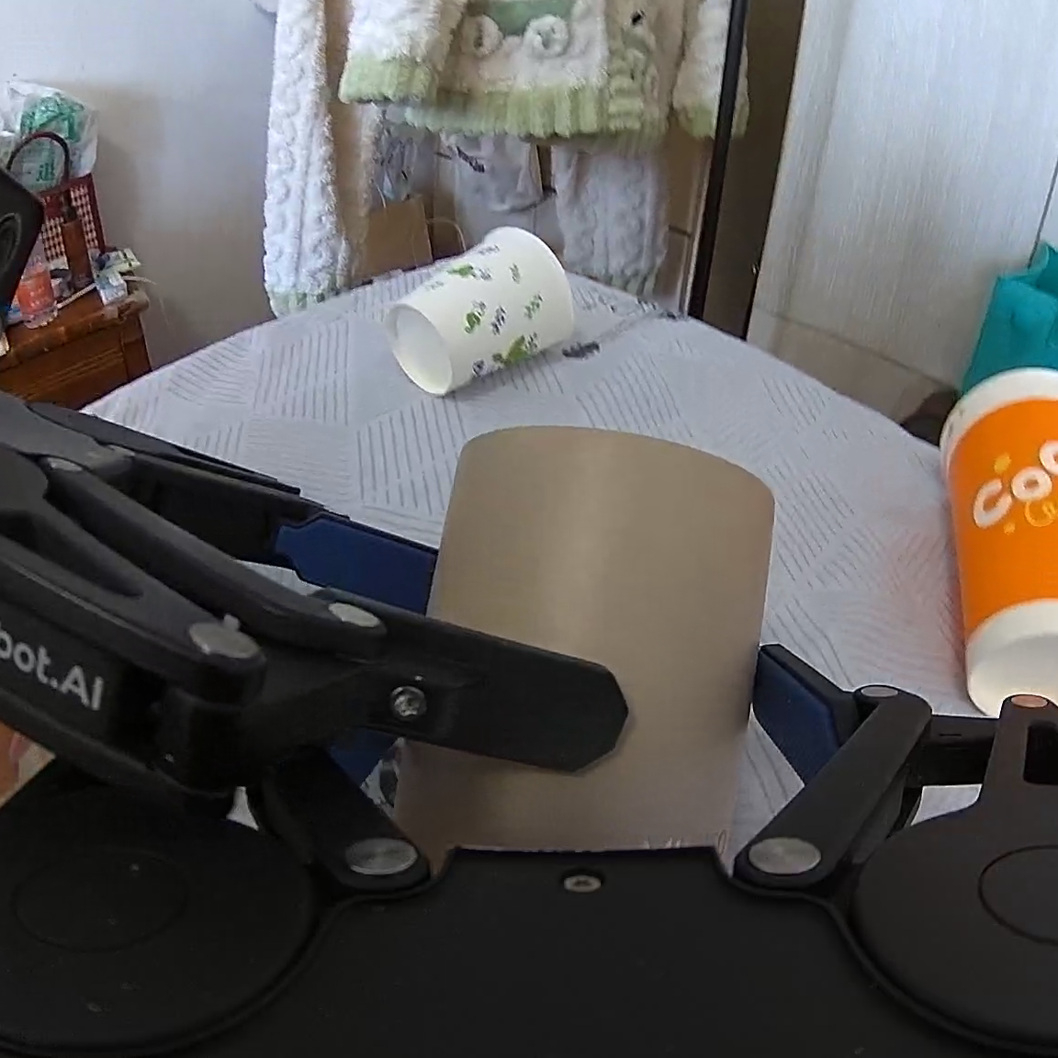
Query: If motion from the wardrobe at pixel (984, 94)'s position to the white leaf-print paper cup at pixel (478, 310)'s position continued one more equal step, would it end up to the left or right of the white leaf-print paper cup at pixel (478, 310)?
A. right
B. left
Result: B.
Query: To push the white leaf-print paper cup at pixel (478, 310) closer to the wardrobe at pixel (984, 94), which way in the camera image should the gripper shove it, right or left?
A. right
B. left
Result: A.
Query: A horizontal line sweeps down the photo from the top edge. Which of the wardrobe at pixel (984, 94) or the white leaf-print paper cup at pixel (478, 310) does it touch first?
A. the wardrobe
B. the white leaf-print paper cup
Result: A.
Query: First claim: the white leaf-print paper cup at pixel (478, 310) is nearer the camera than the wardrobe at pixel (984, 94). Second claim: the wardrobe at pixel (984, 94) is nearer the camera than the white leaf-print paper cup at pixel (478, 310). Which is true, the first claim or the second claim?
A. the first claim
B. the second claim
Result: A.
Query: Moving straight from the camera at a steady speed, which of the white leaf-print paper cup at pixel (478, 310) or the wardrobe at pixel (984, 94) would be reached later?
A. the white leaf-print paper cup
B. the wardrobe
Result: B.
